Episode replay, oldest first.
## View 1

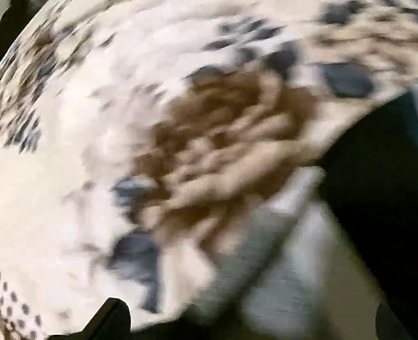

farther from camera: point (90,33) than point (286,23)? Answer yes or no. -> Yes
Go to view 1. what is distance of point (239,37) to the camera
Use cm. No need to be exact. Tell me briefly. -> Somewhere near 26cm.
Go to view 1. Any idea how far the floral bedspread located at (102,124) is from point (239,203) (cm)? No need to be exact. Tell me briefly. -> About 16cm.
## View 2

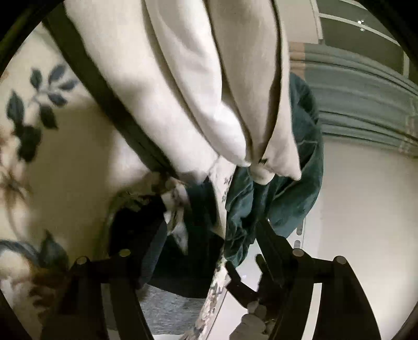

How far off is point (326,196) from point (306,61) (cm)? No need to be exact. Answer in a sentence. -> The distance is about 107cm.
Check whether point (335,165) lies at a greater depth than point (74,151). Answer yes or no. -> Yes
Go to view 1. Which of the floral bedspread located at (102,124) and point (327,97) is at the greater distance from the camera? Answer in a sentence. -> It's the floral bedspread located at (102,124).
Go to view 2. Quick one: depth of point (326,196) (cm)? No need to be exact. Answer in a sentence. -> The depth is 101cm.
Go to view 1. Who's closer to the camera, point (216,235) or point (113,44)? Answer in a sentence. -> Pretty sure it's point (216,235).
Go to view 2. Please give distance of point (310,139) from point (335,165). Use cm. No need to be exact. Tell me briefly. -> Estimated: 81cm.
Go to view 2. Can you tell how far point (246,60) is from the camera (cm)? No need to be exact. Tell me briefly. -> Approximately 7cm.
